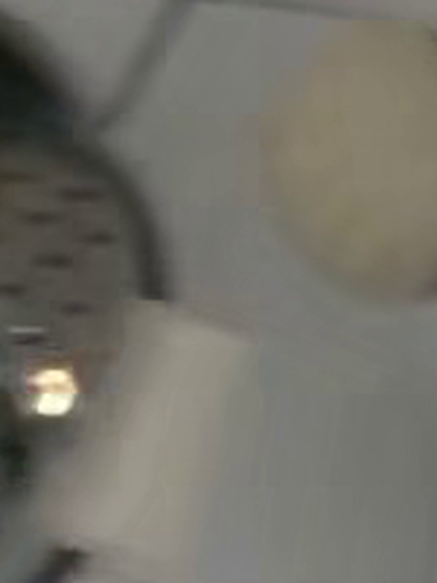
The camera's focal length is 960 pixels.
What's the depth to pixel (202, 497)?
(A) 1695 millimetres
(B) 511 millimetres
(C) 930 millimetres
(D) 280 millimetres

(B)

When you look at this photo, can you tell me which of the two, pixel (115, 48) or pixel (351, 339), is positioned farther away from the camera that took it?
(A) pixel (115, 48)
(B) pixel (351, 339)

(A)

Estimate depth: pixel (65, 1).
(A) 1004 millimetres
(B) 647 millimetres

(B)

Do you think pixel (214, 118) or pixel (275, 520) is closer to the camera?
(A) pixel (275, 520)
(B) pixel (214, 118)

(A)

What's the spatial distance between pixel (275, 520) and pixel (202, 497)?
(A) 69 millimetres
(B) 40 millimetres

(B)

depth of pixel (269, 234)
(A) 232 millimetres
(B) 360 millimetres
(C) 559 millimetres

(C)

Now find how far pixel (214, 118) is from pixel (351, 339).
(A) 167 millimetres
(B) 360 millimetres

(A)

